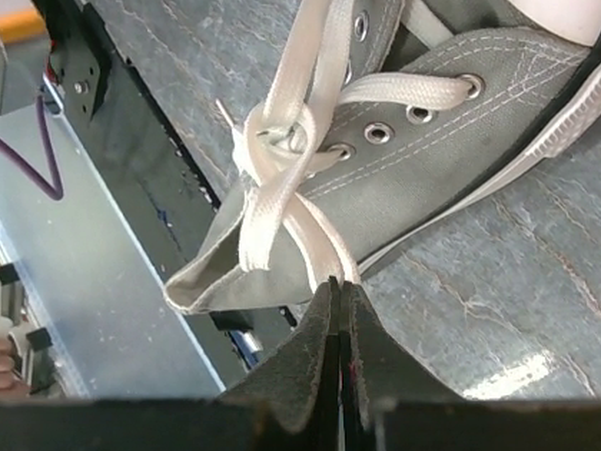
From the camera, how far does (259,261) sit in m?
0.17

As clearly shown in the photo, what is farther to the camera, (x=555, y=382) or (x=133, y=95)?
(x=133, y=95)

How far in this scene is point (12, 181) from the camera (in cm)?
70.5

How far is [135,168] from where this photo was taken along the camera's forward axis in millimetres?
432

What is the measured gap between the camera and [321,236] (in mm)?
166

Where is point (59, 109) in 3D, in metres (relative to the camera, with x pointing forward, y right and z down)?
(0.513, -0.213, -0.103)

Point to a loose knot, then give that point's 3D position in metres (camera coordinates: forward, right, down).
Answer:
(281, 141), at (0.175, -0.006, -0.026)

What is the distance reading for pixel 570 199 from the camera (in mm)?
185

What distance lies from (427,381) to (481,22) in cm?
10.8

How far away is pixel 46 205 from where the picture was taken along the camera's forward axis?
2.060ft

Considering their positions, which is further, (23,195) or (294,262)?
(23,195)

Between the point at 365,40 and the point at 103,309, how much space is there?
0.49 meters

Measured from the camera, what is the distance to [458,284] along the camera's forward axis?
9.21 inches

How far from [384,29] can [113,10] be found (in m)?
0.29

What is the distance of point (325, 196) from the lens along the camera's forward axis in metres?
0.21

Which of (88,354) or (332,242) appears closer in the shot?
(332,242)

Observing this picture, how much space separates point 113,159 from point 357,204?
0.997ft

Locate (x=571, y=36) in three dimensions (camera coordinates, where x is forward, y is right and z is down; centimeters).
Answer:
(13.6, 6.9, -4.8)
